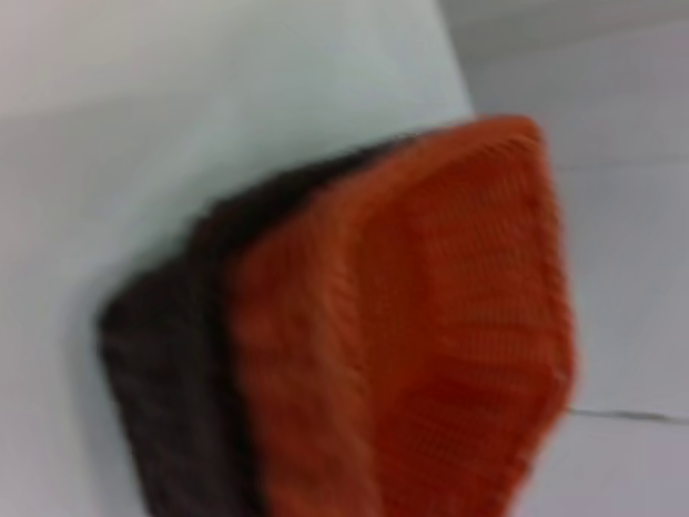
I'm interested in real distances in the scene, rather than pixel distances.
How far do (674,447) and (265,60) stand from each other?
48.6 centimetres

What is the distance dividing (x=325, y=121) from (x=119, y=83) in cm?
15.5

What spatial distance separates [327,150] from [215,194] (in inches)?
4.15

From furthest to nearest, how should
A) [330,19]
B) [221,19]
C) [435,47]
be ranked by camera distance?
[435,47] > [330,19] > [221,19]

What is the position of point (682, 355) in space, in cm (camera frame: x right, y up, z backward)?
(31.9, -9.2, -63.5)

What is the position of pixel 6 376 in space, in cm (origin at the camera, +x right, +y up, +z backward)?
(-13.2, -4.6, -26.6)

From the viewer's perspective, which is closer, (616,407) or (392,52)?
(392,52)

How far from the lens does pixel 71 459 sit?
288mm

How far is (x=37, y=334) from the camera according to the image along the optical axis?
27.7cm

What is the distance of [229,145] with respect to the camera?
1.199 feet

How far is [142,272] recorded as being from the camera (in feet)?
1.04

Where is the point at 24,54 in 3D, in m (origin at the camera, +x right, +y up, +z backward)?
(-0.128, 0.082, -0.274)

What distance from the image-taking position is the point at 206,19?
0.35m

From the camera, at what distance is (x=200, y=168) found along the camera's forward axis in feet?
1.14

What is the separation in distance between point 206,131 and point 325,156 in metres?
0.10

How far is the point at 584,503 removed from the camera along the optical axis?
60.7 cm

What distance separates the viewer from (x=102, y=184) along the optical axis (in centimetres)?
30.3

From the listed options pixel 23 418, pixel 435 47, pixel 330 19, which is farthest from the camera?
pixel 435 47

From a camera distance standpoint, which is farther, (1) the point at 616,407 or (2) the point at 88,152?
(1) the point at 616,407

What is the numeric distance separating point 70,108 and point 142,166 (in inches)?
1.65

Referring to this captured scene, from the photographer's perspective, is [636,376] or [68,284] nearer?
[68,284]

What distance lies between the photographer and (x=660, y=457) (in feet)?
1.96
